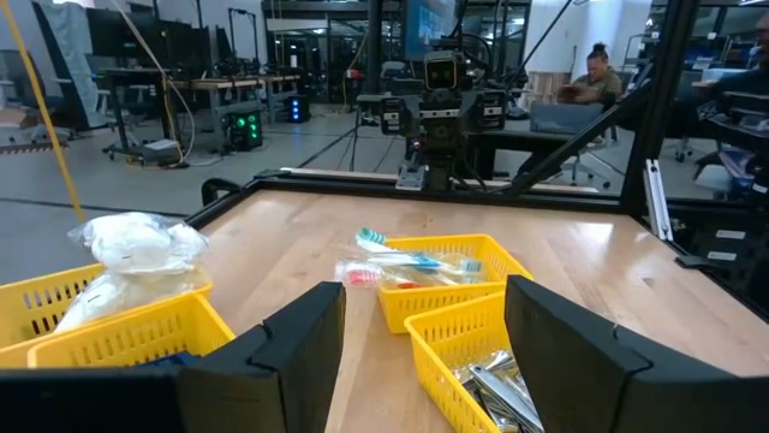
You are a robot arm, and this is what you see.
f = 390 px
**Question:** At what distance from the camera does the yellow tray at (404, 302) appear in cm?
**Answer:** roughly 35.4 cm

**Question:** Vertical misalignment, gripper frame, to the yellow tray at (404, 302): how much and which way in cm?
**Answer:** down by 13.6 cm

